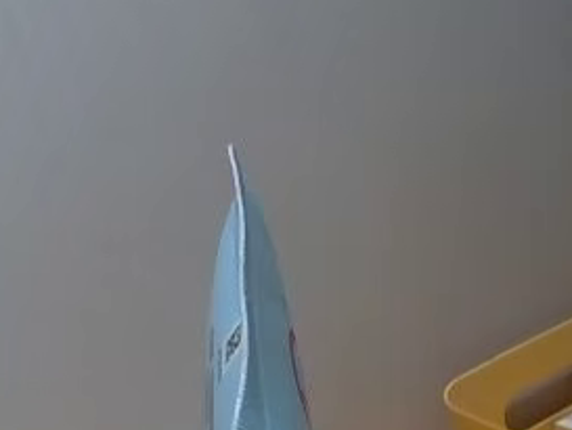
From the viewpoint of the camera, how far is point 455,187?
51.6 centimetres

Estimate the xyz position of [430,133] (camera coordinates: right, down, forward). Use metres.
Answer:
(0.084, -0.047, 0.502)

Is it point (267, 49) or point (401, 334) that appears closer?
point (267, 49)

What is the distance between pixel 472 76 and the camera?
0.515 metres

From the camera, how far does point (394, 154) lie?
490mm

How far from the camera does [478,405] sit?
0.523 m

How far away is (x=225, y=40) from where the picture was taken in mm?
427

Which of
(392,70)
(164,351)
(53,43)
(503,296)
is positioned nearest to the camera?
(53,43)

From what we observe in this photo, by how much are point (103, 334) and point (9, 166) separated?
9.3 cm

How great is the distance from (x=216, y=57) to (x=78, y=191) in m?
0.098

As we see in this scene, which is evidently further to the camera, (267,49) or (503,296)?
(503,296)

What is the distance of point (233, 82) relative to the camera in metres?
0.432

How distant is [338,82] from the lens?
465 mm

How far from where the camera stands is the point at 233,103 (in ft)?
1.420

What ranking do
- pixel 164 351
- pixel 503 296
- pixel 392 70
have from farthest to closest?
pixel 503 296
pixel 392 70
pixel 164 351

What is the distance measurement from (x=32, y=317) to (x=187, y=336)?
0.084m

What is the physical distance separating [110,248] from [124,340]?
0.048 metres

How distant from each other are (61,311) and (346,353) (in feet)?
0.573

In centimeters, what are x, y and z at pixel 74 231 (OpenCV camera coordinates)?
(-10.2, 0.8, 39.3)

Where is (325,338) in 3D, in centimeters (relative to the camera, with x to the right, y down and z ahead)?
(2.3, 7.2, 47.5)

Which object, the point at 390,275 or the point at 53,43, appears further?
the point at 390,275

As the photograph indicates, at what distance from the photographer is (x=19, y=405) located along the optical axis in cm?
38.4

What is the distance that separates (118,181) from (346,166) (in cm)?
13.5
